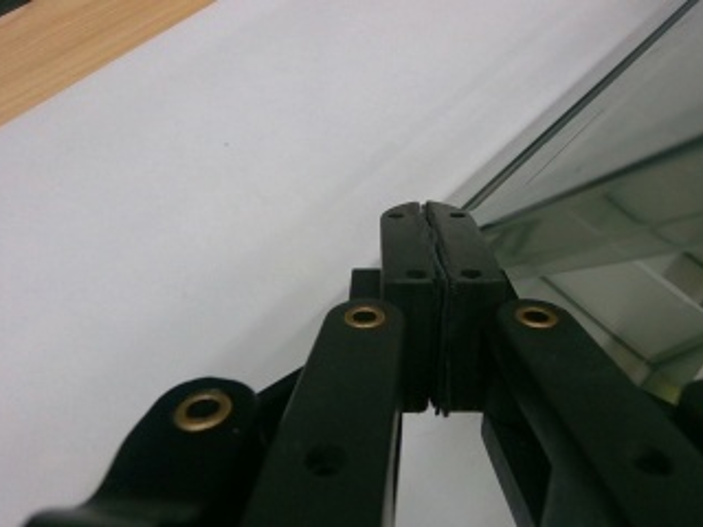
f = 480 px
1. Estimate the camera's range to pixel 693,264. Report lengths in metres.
Pixel 693,264 sits about 0.173 metres away.
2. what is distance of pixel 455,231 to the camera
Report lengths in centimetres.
10.3 centimetres from the camera.
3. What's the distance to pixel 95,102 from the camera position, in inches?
I'd estimate 8.9 inches.
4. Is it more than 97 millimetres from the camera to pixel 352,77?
yep
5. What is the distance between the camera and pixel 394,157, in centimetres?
Its depth is about 20.4 centimetres.
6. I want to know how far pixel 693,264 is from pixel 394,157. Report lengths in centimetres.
It comes to 12.6 centimetres.
